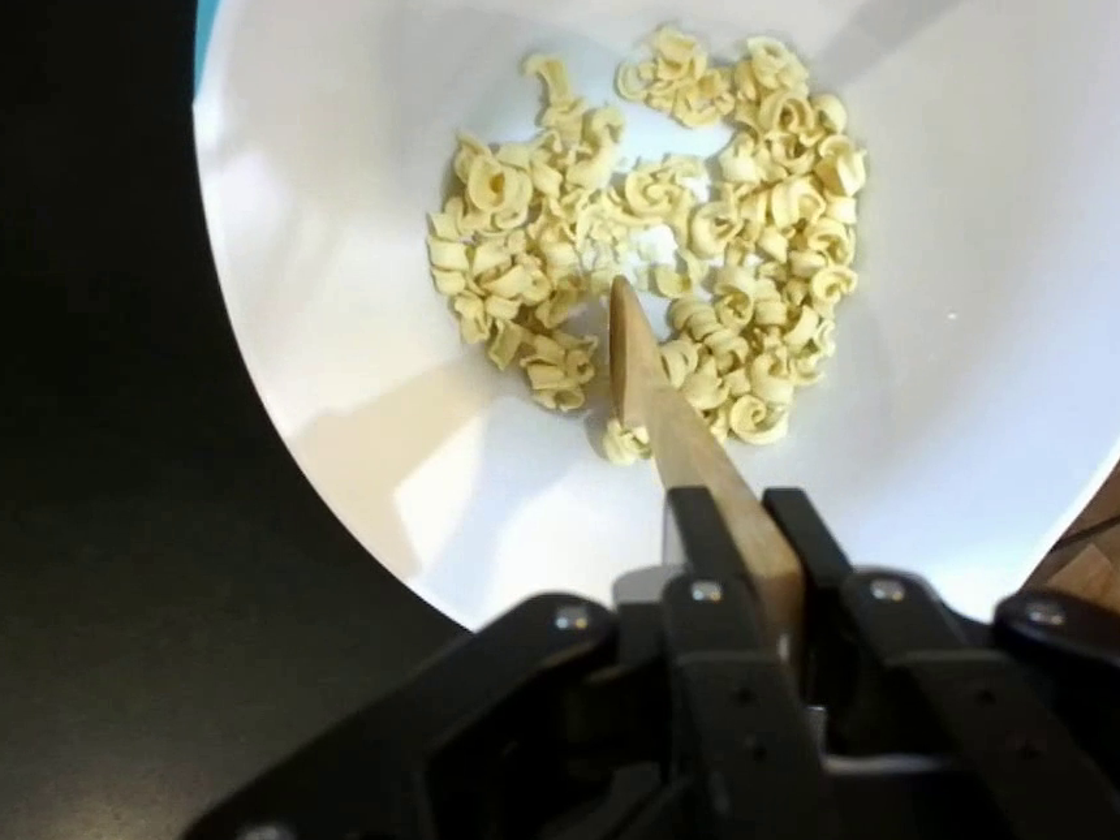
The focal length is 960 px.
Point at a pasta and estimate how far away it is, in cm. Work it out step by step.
Location: (776, 259)
Edges: (444, 187), (855, 257)
Apparent size = √((855 - 444)² + (257 - 187)²) = 417 px
Physical size ≈ 16.2 cm
Distance = focal length × physical size / apparent size = 960 × 16.2 / 417 = 37.3 cm
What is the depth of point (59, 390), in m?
0.428
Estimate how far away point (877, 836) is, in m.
0.087
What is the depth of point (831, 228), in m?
0.364
